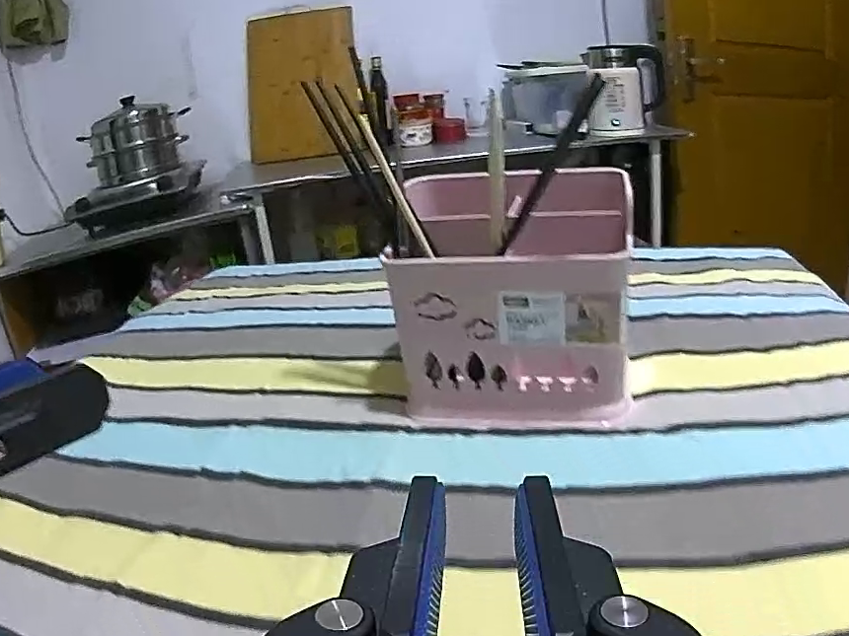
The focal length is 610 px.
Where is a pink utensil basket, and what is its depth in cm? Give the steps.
Location: (519, 338)
Edge pixels: (392, 298), (625, 295)
Size in the image = sqrt((625 - 392)^2 + (298 - 295)^2) = 233 px
Physical size ≈ 13.6 cm
Distance = focal length * physical size / size in the image = 610 * 13.6 / 233 = 35.6 cm
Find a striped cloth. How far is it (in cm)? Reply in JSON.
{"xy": [788, 481], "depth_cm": 28.6}
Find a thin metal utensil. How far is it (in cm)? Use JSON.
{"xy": [530, 205], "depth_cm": 32.0}
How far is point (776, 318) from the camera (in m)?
0.455
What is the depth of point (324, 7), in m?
1.493
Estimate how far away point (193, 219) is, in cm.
121.7
